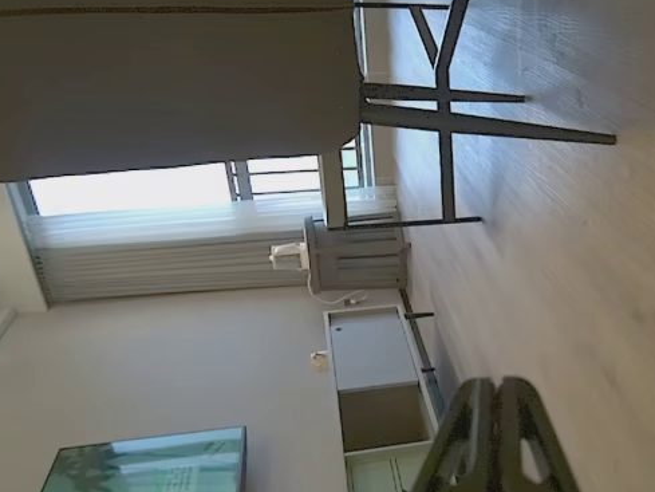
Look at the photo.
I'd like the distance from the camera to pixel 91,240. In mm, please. Depth: 4077 mm.
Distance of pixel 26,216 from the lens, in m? It's roughly 4.137 m from the lens.
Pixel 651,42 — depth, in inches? Close to 34.2 in.
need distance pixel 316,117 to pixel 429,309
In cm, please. roughly 232.4 cm
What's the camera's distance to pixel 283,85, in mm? Around 967 mm.
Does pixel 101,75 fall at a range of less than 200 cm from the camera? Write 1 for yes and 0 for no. 1
